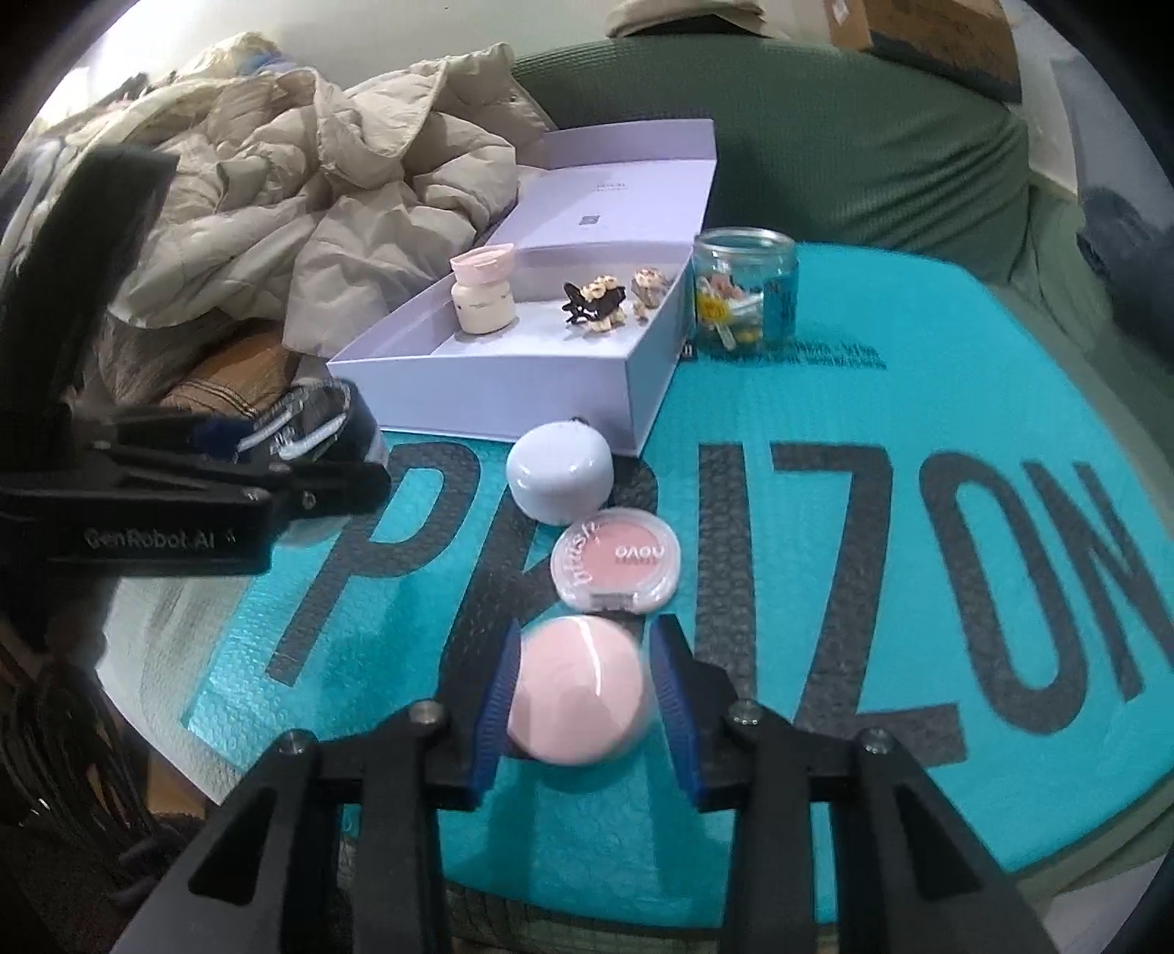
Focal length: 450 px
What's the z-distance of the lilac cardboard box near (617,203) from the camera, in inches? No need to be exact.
15
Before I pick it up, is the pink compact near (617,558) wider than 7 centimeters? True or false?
false
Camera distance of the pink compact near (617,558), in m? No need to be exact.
0.19
